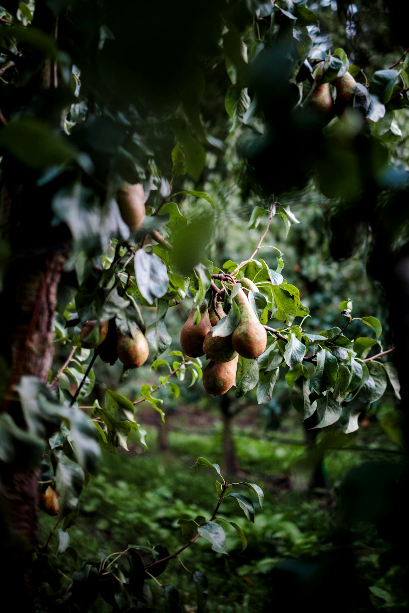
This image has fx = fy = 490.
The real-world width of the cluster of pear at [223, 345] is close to 11.8 cm.
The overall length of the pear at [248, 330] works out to 9.9 cm.
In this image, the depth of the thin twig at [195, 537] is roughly 83.5 cm.
